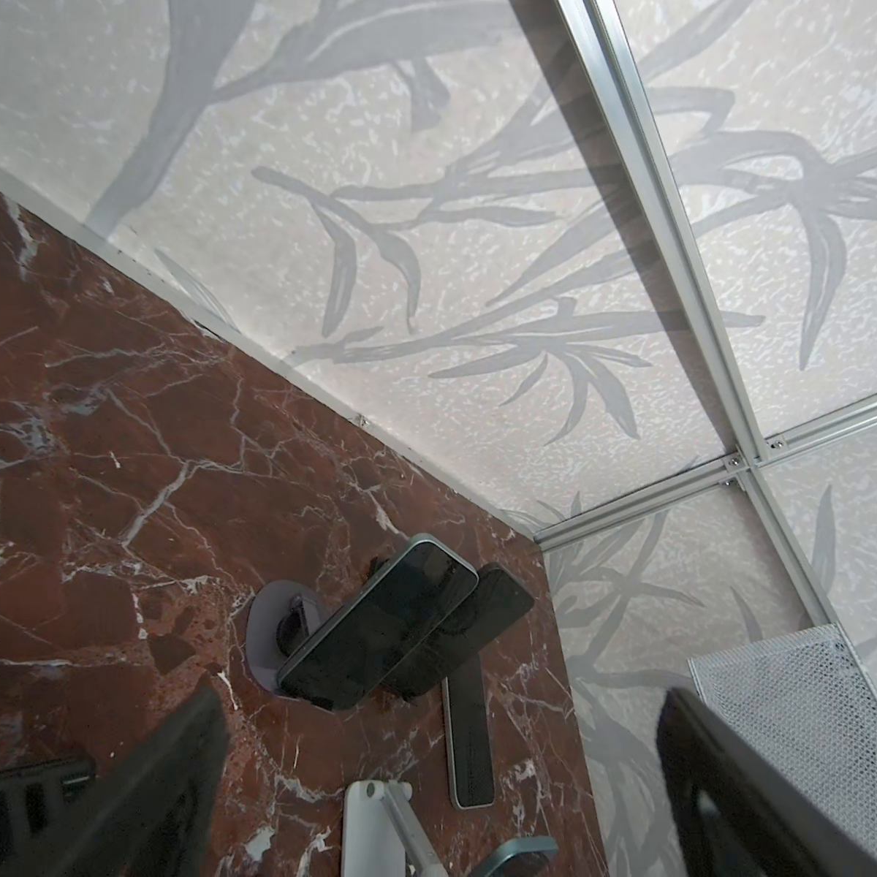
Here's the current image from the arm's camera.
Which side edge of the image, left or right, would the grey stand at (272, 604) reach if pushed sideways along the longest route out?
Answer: Right.
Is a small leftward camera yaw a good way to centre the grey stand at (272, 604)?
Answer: Yes.
